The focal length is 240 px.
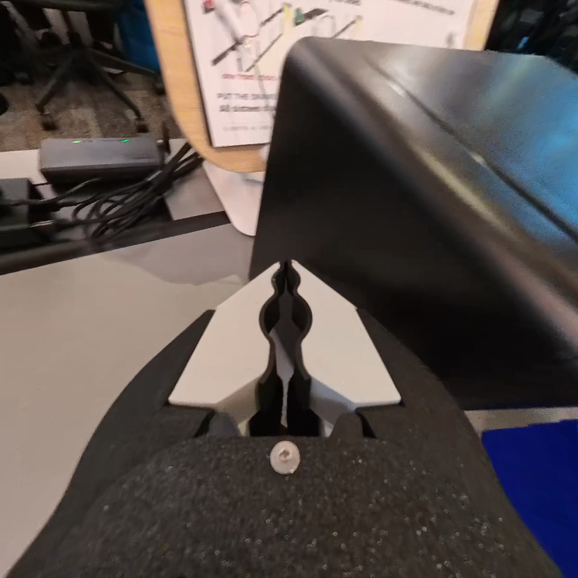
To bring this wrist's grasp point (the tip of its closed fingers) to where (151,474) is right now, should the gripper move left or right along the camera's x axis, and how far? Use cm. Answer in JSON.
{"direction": "left", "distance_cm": 2.7}

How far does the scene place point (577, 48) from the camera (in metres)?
1.280

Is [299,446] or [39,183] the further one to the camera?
[39,183]

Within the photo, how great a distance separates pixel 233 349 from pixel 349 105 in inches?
3.88

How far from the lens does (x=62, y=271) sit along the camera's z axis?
0.799ft

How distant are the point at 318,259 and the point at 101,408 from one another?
0.215 metres

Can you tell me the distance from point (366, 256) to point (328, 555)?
9.1cm

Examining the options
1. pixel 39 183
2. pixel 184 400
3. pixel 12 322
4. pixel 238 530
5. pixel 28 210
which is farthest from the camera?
pixel 39 183

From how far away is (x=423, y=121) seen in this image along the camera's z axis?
0.289 ft

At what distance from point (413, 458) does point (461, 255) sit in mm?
56

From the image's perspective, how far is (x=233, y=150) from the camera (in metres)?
0.191

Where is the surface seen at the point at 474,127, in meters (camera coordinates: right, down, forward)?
(0.072, -0.062, 0.094)

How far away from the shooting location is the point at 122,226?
255 mm

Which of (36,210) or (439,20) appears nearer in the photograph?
(439,20)

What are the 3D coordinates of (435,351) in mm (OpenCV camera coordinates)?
(54, 23, 90)

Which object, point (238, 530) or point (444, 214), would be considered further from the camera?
point (444, 214)

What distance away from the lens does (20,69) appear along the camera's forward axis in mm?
1228

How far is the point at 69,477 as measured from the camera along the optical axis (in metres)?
0.176

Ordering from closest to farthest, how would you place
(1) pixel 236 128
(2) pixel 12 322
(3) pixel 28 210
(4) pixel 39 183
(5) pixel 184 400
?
(5) pixel 184 400
(1) pixel 236 128
(2) pixel 12 322
(3) pixel 28 210
(4) pixel 39 183

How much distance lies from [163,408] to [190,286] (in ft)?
0.722

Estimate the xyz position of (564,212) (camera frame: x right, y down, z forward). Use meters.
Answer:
(0.086, -0.024, 0.075)

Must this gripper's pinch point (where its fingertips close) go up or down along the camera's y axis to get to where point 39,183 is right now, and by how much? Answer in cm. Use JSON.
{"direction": "up", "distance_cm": 10.8}

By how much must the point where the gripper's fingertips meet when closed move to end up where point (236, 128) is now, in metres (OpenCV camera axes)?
(-0.039, -0.105, 0.028)

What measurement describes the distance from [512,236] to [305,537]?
84 mm

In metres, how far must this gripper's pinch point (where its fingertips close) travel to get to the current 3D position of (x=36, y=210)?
0.286

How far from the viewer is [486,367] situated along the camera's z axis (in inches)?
3.01

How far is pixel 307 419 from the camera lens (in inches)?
8.76
